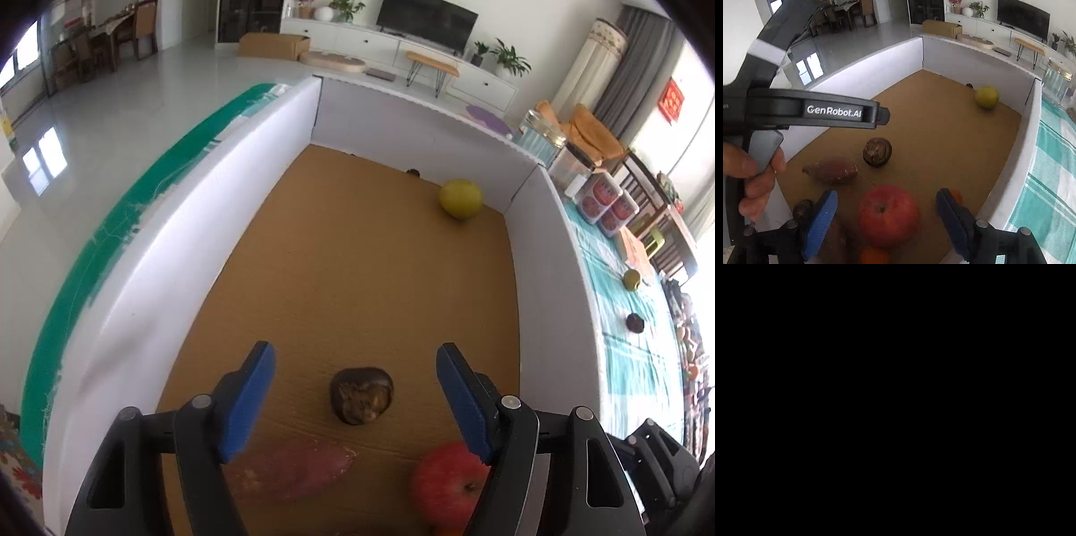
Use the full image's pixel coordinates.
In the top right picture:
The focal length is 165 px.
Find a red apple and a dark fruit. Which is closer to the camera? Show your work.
Red apple: pixel (888, 215), depth ≈ 14.7 cm
Dark fruit: pixel (877, 151), depth ≈ 21.6 cm
Comparison: 14.7 < 21.6
Closer to the camera: red apple
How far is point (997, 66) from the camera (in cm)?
24.9
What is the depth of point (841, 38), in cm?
298.3
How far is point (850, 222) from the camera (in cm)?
19.5
